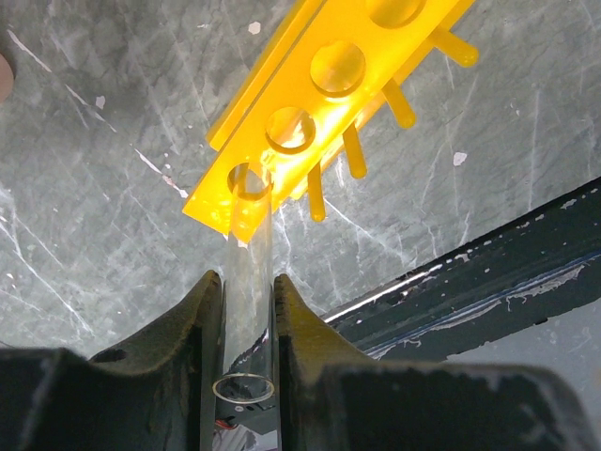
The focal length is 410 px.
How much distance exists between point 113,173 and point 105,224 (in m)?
0.050

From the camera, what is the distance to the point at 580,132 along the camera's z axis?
27.7 centimetres

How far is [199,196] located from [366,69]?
3.72 inches

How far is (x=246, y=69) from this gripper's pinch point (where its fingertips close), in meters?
0.153

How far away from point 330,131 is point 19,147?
236mm

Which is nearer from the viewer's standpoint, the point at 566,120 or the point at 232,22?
the point at 232,22

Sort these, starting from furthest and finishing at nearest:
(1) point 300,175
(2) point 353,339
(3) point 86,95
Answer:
(2) point 353,339
(3) point 86,95
(1) point 300,175

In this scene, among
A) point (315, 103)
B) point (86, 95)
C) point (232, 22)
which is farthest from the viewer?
point (86, 95)

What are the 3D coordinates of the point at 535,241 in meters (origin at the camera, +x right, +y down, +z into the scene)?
(0.182, 0.012, 0.329)

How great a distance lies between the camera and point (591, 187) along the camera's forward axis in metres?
0.304

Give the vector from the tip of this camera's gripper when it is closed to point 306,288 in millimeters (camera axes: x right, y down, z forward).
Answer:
(23, 37, 211)

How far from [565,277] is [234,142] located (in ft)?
1.001

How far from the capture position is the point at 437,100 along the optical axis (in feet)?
0.858

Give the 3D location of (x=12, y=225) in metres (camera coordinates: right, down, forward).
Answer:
(-0.238, 0.000, 0.315)

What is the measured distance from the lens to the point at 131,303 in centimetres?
37.0

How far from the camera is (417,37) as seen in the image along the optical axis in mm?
153

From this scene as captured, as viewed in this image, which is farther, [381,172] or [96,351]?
[96,351]

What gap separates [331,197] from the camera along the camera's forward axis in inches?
11.95

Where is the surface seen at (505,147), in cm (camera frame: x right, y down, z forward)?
(13.6, -5.2, 28.2)

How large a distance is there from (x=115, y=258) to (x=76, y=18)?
0.188m

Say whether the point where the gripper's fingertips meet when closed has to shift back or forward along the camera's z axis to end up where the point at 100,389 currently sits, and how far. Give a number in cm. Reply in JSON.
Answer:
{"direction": "back", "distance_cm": 10.7}

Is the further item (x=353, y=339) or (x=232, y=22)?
(x=353, y=339)

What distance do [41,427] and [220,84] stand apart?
0.808 feet

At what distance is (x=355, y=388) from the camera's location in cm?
3.3

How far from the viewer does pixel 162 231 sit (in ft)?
1.050

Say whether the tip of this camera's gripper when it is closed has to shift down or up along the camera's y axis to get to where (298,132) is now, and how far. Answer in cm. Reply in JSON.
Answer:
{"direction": "up", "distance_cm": 5.8}

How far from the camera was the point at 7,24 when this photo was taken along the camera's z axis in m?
0.227
